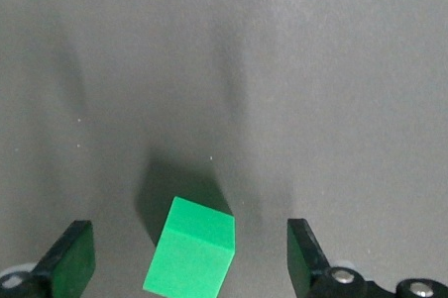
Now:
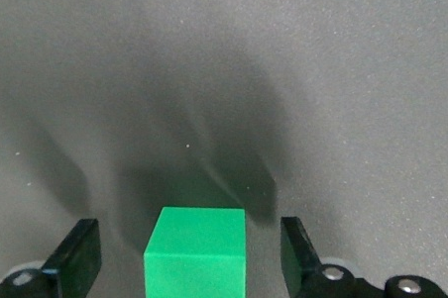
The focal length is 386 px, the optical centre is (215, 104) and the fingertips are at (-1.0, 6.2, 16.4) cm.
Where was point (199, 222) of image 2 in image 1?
[204, 217]
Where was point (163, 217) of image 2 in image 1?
[174, 205]
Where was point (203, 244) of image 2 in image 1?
[205, 234]
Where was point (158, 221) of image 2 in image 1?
[171, 207]
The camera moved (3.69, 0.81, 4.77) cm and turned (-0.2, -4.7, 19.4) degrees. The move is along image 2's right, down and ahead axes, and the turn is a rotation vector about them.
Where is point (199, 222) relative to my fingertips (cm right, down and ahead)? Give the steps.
Same point in image 1: (204, 217)
Lens distortion: small
Without the rotation = (204, 217) rotated by (0.2, 4.7, -19.4) degrees = (273, 208)
Disparity in x = 273 - 199 = 74 px
Pixels from centre = 273 - 215 = 58 px
Depth = (focal length * move right - pixels from centre * move ahead) / disparity = (386 * 3.69 - 58 * 4.77) / 74 = (1424.34 - 276.66) / 74 = 1147.68 / 74 = 15.5 cm
Right of the camera = (x - centre x) * depth / focal length = (199 - 215) * 15.5 / 386 = -0.6 cm
Down from the camera = (y - centre y) * depth / focal length = (222 - 104) * 15.5 / 386 = 4.7 cm
From the fingertips = (right, down, depth) - fingertips = (-0.6, 4.7, 15.5) - (-1.0, 6.2, 16.4) = (0.4, -1.5, -0.9) cm
Between the fingers? maybe
